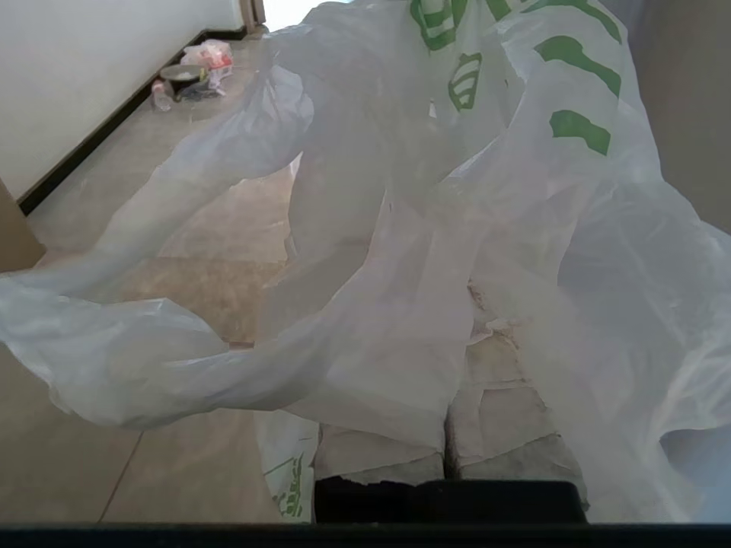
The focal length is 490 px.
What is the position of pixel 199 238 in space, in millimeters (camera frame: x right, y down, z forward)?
(-416, -89, 1250)

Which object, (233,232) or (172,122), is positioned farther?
(172,122)

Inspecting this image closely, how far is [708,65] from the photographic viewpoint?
368mm

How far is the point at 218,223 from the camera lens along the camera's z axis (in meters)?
1.298

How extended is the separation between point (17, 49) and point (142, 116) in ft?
1.617

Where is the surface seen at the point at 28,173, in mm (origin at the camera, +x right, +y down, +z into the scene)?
(-927, -277, 1371)

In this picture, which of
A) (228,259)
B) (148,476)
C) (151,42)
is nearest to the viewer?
(148,476)

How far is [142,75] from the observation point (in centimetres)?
188.4

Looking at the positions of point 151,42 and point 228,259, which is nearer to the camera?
point 228,259

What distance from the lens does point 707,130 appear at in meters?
0.367

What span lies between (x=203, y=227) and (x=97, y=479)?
66.5cm

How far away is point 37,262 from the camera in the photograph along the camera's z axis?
1.187m

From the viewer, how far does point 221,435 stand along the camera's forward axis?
846 millimetres

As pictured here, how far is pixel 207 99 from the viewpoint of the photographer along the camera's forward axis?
1.888 meters

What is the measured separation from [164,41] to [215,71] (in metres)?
0.341

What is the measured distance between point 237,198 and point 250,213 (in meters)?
0.083

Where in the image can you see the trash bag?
(421, 251)

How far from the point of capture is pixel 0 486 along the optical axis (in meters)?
0.796
